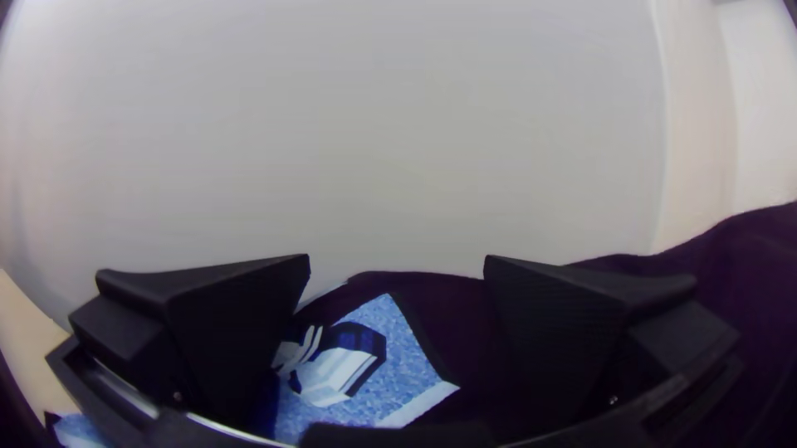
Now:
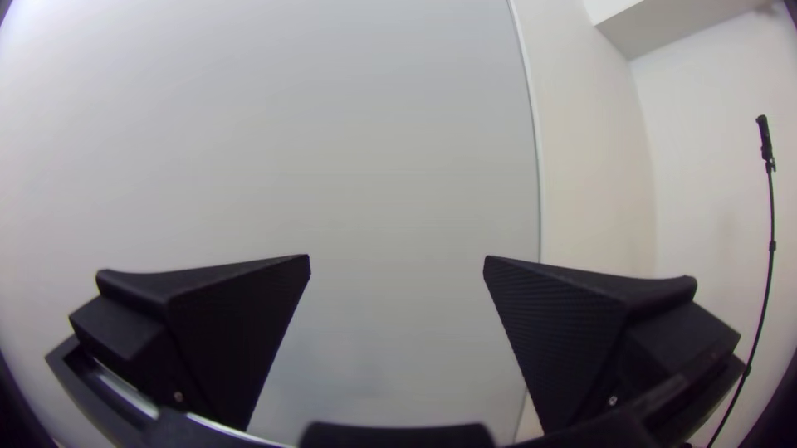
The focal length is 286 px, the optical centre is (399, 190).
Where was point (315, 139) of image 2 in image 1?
out of view
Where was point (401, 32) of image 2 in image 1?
out of view
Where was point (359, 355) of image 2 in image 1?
[527, 151]
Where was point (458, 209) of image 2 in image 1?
[610, 34]
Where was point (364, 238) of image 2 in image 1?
[539, 21]
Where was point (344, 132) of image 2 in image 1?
out of view
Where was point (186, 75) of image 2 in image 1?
out of view
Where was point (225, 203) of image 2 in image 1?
out of view
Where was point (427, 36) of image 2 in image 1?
out of view
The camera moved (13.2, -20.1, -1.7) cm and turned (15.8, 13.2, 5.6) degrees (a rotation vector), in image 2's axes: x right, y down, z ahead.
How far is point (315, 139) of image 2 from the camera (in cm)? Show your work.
Same point in image 1: out of view, so can't triangulate
Depth by eye ≈ 36.4 cm
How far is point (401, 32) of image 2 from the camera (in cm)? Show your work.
Same point in image 1: out of view, so can't triangulate
Depth by eye ≈ 42.6 cm
